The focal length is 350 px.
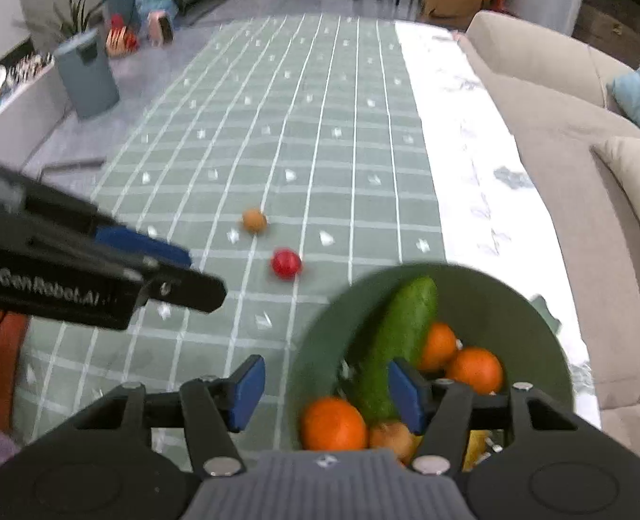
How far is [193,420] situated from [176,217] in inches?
14.11

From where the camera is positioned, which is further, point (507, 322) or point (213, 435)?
point (507, 322)

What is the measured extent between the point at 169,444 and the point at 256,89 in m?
0.546

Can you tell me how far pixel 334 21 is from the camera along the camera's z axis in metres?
0.797

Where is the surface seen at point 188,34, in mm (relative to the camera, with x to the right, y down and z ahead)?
(-910, -1556, 1963)

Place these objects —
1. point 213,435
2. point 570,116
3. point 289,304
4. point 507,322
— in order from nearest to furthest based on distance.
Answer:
point 213,435
point 507,322
point 289,304
point 570,116

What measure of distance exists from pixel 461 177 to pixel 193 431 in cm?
43.9

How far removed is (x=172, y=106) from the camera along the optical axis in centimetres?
54.6

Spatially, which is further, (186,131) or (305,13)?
(305,13)

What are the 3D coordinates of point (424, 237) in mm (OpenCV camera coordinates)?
(111, -25, 367)

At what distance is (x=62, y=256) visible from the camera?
0.088 metres

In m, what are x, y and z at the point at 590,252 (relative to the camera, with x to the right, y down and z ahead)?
(0.343, -0.015, 0.355)

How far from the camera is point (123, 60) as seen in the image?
1.799m

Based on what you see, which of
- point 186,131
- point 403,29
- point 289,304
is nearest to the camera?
point 289,304

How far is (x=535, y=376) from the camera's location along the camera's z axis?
0.221 metres

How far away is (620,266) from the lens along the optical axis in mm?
339

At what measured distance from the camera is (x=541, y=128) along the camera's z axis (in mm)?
508

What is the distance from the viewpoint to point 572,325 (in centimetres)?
30.3

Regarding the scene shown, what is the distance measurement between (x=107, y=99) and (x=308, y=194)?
157.1 cm

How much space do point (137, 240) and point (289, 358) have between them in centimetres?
16.8

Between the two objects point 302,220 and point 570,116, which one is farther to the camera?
point 570,116

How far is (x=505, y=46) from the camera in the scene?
2.234ft

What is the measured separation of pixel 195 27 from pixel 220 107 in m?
2.231
